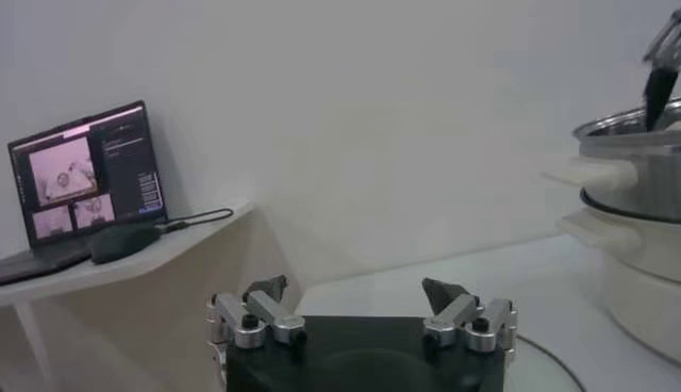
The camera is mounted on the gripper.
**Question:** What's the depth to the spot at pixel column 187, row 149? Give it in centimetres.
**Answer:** 72.9 cm

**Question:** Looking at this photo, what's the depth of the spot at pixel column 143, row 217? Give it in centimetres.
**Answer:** 71.4 cm

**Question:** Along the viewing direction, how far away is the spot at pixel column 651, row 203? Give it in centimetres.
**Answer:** 28.0 cm

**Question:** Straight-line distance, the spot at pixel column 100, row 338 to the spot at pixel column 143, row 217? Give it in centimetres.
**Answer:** 36.3 cm

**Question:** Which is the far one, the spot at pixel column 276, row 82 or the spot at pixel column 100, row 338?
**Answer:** the spot at pixel column 100, row 338

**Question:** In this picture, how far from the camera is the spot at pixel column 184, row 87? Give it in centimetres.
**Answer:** 70.9 cm

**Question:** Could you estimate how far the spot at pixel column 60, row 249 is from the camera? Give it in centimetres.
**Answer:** 62.2 cm

